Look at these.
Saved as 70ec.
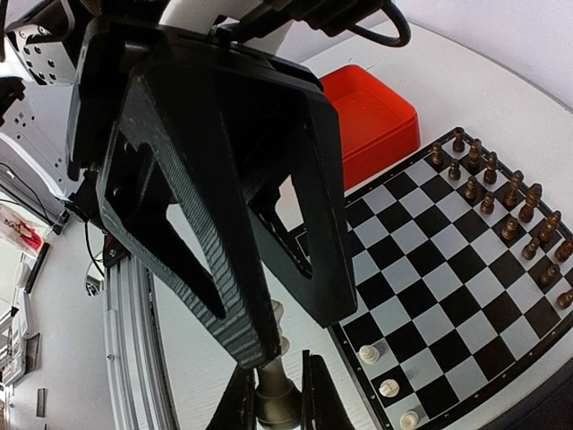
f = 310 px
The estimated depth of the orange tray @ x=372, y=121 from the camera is 45 cm.
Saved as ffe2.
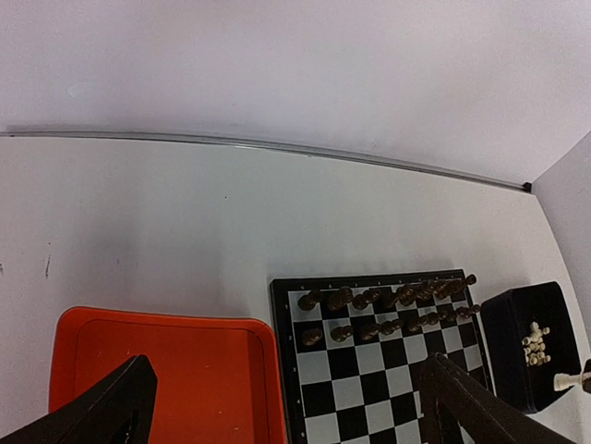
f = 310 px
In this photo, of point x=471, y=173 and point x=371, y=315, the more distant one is point x=471, y=173.
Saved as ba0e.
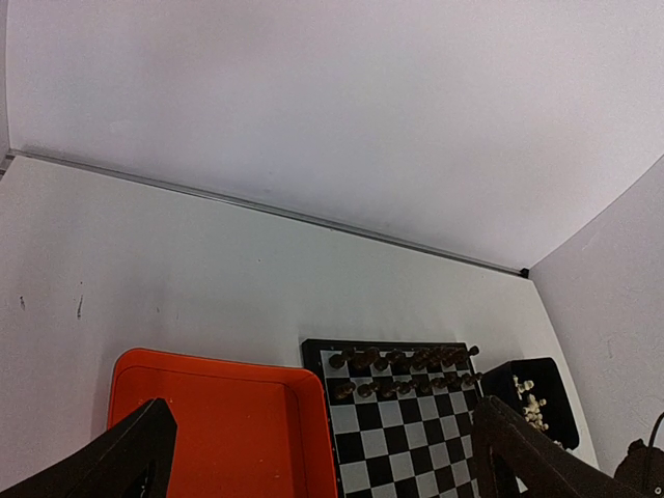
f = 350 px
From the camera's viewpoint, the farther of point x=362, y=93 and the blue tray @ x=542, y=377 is the blue tray @ x=542, y=377.
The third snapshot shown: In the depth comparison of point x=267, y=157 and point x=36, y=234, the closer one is point x=36, y=234.
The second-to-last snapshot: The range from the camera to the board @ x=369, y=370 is 29 cm.
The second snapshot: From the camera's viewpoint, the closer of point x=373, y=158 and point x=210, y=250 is point x=210, y=250.
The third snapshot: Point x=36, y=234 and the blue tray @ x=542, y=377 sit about 82 cm from each other.
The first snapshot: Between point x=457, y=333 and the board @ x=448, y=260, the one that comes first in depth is point x=457, y=333.
